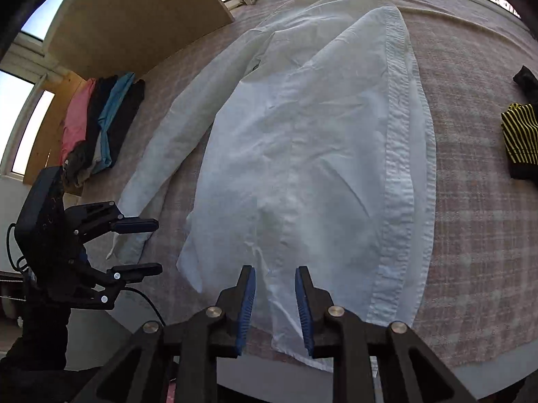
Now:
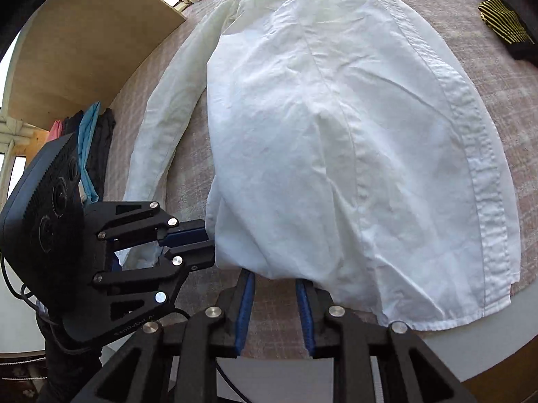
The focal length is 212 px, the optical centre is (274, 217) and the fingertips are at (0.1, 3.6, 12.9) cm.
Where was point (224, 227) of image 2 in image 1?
[188, 249]
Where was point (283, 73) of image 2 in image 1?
[256, 161]
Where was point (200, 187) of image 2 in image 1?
[191, 201]
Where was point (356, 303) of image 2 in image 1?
[259, 326]
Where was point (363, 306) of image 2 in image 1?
[266, 328]
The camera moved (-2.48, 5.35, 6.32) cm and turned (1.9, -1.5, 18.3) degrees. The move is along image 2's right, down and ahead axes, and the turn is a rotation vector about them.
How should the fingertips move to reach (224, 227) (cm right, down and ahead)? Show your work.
Same point in image 1: (188, 249)
Lens distortion: too large to triangulate
Estimated depth ~ 12.3 cm
Right of the camera = (x - centre x) * depth / focal length = (224 - 274) * 12.3 / 212 = -2.9 cm
Down from the camera = (y - centre y) * depth / focal length = (227 - 217) * 12.3 / 212 = 0.6 cm
Offset = (right, down, depth) - fingertips = (-2.9, 0.6, 12.3) - (0.1, 3.6, 12.9) = (-3.0, -3.0, -0.6) cm
Is that point where the fingertips would close? no
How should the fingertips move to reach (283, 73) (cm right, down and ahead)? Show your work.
Same point in image 1: (256, 161)
Lens distortion: too large to triangulate
Estimated depth ~ 11.2 cm
Right of the camera ~ 0.6 cm
Down from the camera ~ -9.1 cm
Offset = (right, down, depth) - fingertips = (0.6, -9.1, 11.2) - (0.1, 3.6, 12.9) = (0.5, -12.7, -1.7) cm
Is that point where the fingertips would close? no
